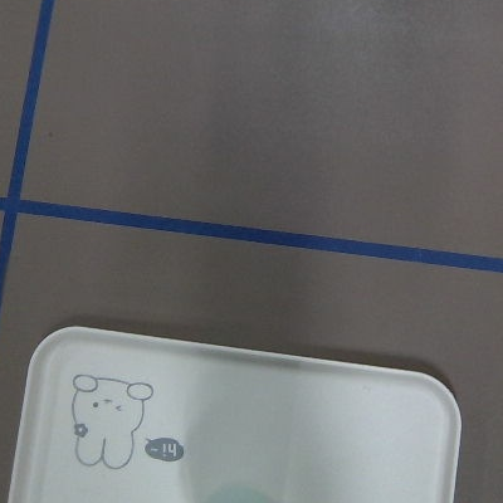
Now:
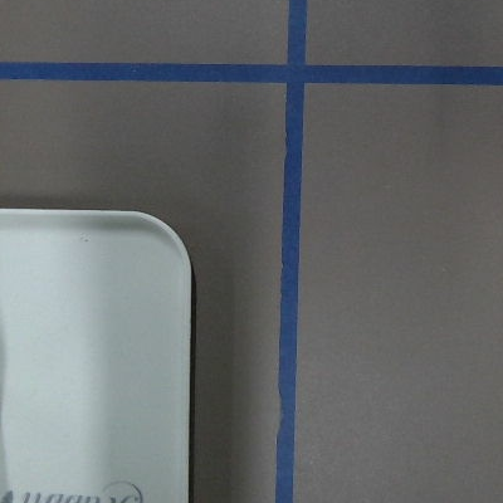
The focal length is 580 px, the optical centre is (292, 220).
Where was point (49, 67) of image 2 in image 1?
[350, 245]
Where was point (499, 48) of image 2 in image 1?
out of view
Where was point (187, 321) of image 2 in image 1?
[447, 466]
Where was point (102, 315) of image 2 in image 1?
[373, 452]
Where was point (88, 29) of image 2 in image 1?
[385, 219]
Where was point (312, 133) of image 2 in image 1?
out of view
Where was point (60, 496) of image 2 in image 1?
out of view
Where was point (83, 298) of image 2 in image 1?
[359, 437]
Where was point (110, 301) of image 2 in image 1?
[381, 441]
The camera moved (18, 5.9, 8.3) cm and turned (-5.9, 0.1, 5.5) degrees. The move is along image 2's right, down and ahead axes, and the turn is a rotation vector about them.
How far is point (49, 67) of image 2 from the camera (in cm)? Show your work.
Same point in image 1: (350, 245)
Lens distortion: small
Without the rotation = (350, 245) rotated by (5.9, -0.1, -5.5) degrees = (348, 180)
Shift in x = 348 - 49 = 299 px
Pixels from centre = 348 - 292 = 56 px
Depth = (focal length * move right - pixels from centre * move ahead) / shift = (580 * 18 - 56 * 8.3) / 299 = (10440 - 464.8) / 299 = 9975.2 / 299 = 33.4 cm
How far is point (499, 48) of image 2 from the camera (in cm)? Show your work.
Same point in image 1: out of view, so can't triangulate
Depth by eye ~ 31.8 cm
